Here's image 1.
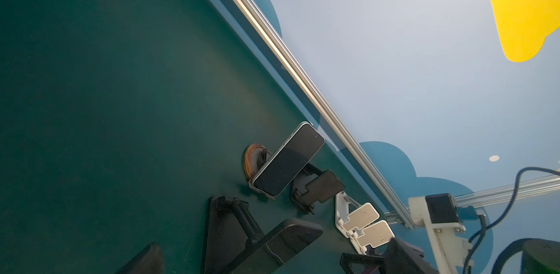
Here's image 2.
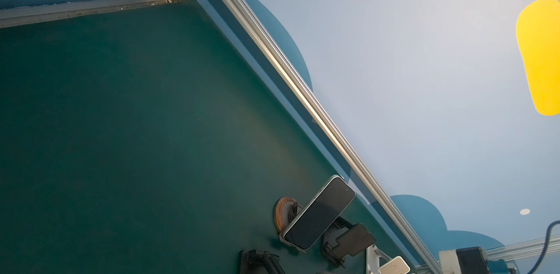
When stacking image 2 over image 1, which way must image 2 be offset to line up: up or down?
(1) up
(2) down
1
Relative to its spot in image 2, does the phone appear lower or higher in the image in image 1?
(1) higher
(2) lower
1
